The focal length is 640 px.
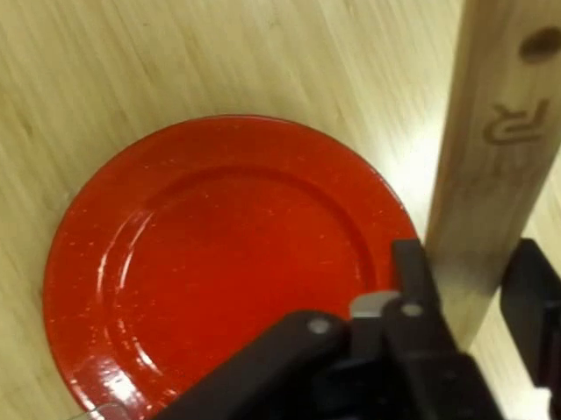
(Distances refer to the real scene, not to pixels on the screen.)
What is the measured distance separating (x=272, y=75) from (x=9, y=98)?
0.561 feet

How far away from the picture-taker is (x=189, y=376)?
475 mm

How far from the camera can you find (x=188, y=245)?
457mm

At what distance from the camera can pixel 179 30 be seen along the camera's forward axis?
1.432ft

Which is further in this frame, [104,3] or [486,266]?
[104,3]

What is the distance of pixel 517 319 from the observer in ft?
0.505

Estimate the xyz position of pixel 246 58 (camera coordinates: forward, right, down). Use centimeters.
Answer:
(44.1, -2.2, -10.3)

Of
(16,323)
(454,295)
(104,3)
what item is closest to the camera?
(454,295)

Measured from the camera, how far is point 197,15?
0.435 m

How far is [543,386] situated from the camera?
0.137 m

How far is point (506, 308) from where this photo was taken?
6.54 inches

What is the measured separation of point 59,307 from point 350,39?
26.7 centimetres

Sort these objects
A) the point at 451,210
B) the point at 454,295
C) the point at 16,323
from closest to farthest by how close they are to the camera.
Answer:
1. the point at 451,210
2. the point at 454,295
3. the point at 16,323

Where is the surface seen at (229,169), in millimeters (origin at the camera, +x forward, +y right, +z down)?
(439, -33, -27)

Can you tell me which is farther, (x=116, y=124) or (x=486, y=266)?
(x=116, y=124)

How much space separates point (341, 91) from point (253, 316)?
17.2 cm

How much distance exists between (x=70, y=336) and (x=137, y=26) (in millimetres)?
212

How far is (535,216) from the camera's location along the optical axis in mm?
461

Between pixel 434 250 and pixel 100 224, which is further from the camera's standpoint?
pixel 100 224

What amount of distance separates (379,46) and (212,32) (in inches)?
4.46

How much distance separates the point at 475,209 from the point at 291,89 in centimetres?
31.7

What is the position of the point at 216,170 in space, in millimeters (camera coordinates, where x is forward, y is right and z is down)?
(439, -42, -27)

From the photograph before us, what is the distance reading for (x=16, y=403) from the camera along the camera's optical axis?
48.1 centimetres
